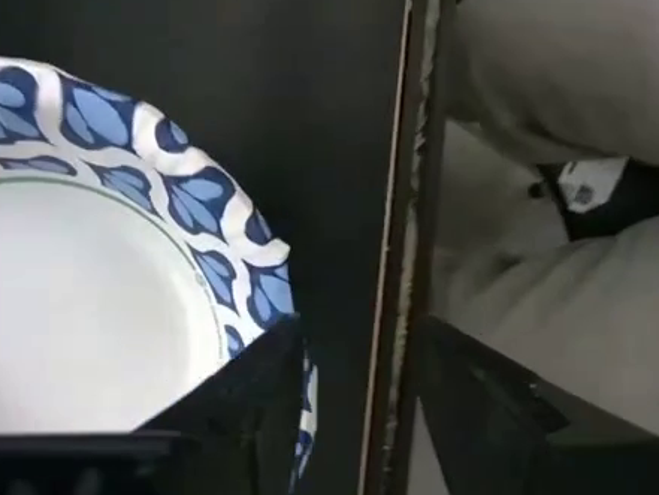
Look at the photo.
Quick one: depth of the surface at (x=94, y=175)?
16.1cm.
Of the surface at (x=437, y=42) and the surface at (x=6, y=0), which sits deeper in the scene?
The surface at (x=437, y=42).
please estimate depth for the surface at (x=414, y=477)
22.7cm.
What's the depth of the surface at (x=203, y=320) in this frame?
18.4cm.
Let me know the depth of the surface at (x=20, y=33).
16.8cm.
